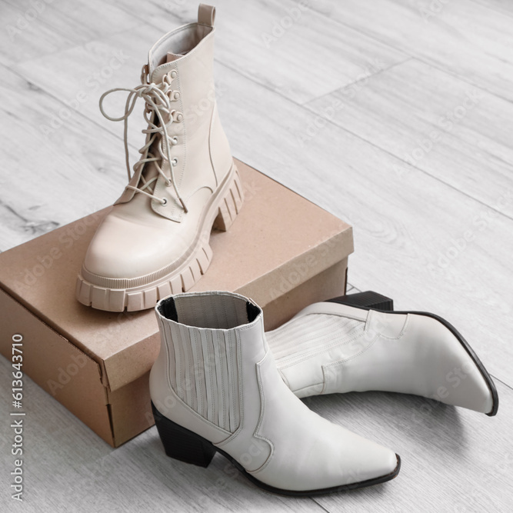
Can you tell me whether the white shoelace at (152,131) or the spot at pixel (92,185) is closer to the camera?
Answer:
the white shoelace at (152,131)
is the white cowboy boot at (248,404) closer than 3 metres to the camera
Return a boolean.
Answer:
true
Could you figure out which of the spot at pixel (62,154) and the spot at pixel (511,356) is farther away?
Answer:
the spot at pixel (62,154)
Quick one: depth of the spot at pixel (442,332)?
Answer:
1.36 metres
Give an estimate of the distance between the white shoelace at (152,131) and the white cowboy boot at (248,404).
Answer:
0.31 metres
